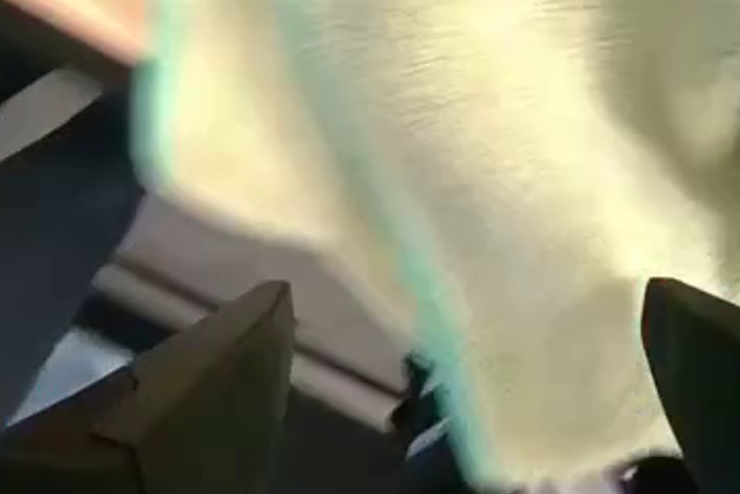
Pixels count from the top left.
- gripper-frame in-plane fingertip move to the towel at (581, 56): 1.9 cm right; 3.6 cm up
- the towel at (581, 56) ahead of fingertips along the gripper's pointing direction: 2.5 cm
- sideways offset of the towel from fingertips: 1.9 cm right
